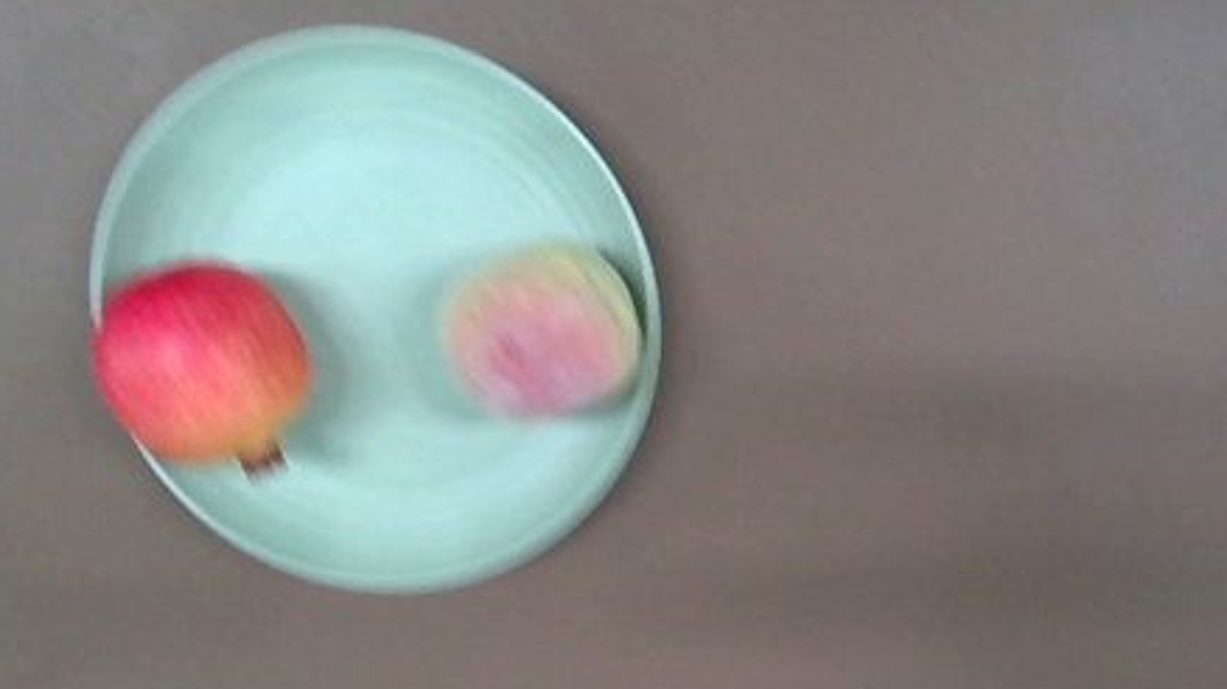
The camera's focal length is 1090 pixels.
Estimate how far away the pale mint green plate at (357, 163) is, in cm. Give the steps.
Actual size ≈ 22.9 cm
Opposite edges: (282, 37), (477, 577)
Size in pixels = √((477 − 282)² + (577 − 37)²) = 574 px
Depth = focal length × actual size ÷ size in pixels = 1090 × 22.9 ÷ 574 = 43.5 cm
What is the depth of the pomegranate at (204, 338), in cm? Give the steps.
Actual size ≈ 7.9 cm
Opposite edges: (184, 460), (218, 262)
Size in pixels = √((218 − 184)² + (460 − 262)²) = 201 px
Depth = focal length × actual size ÷ size in pixels = 1090 × 7.9 ÷ 201 = 42.8 cm
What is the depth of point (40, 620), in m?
0.49
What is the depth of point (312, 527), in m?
0.47
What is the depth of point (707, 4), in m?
0.44
